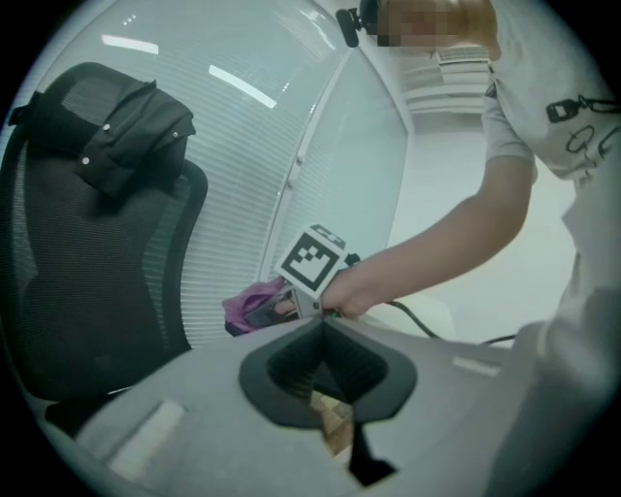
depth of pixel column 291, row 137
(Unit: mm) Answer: 498 mm
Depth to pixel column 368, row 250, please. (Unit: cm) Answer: 107.6 cm
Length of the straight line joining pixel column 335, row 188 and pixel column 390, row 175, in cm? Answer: 72.7 cm
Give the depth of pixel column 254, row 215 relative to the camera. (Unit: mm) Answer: 488 mm
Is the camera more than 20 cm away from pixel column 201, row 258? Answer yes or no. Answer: yes
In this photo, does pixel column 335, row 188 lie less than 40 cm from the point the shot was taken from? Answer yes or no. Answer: no
